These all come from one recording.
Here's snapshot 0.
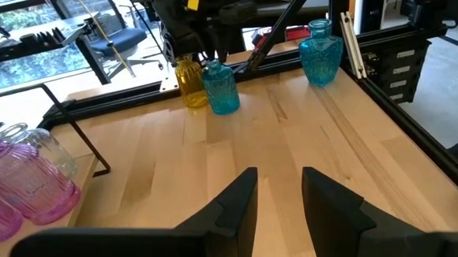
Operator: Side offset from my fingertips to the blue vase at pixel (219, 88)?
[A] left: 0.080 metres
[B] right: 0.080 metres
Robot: A
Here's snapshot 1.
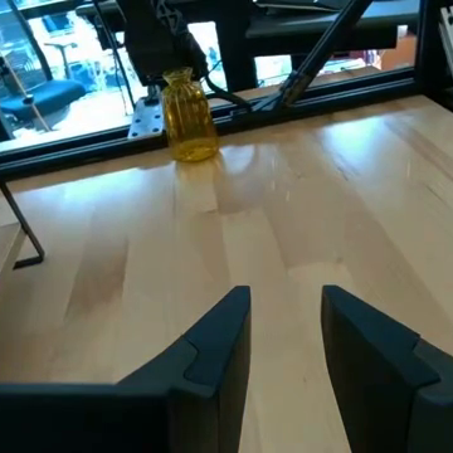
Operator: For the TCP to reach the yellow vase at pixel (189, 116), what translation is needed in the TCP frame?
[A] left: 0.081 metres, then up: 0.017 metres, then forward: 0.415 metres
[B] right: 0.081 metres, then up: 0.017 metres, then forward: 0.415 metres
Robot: A
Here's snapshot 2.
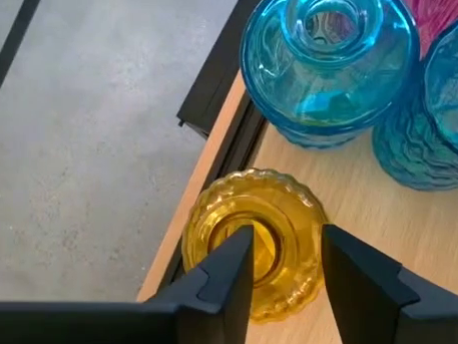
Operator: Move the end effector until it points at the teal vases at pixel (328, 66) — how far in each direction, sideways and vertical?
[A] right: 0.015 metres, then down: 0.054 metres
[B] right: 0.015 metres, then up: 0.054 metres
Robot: B
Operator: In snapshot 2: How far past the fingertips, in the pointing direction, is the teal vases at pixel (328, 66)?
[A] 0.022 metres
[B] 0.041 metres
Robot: A
